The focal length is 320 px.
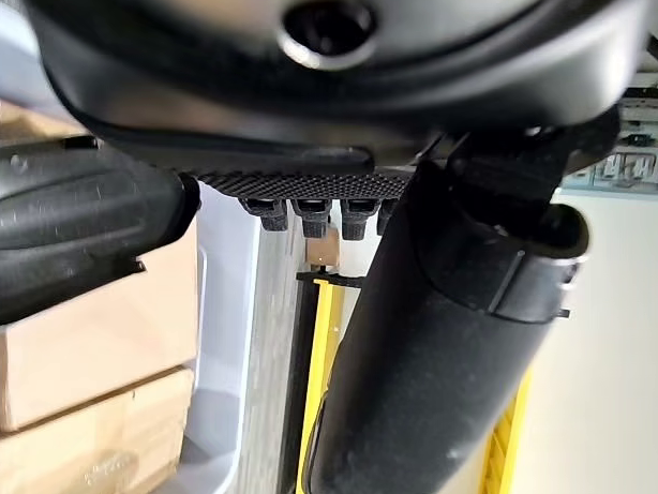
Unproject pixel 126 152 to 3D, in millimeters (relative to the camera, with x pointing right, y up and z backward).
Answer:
(-38, 18, -63)

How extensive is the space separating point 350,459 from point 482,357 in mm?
48

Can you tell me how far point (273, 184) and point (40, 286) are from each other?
0.31 m

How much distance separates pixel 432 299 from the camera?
0.214 feet

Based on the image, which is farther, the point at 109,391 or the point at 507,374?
the point at 109,391

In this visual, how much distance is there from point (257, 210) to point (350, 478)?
101mm

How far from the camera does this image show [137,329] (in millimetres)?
426

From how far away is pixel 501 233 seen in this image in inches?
2.36

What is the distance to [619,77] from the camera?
45 mm

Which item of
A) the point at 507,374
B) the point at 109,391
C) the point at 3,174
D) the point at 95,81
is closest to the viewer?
the point at 95,81

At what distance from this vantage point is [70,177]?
0.31 m

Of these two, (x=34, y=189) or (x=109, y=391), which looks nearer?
(x=34, y=189)

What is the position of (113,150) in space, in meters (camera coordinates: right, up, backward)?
(-0.224, 0.100, -0.351)

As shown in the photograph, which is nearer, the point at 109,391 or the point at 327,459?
the point at 327,459

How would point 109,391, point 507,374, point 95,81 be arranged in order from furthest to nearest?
point 109,391
point 507,374
point 95,81

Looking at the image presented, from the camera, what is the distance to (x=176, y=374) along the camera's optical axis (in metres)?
0.50

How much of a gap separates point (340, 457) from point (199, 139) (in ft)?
0.28

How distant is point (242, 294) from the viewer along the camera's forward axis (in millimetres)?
563

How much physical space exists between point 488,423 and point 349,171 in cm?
6.9

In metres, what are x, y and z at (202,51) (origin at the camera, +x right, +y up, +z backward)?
(-0.018, 0.027, -0.047)

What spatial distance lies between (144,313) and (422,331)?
0.46 metres

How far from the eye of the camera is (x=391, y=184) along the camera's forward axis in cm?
9.8

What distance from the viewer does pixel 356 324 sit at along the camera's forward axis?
3.28 inches
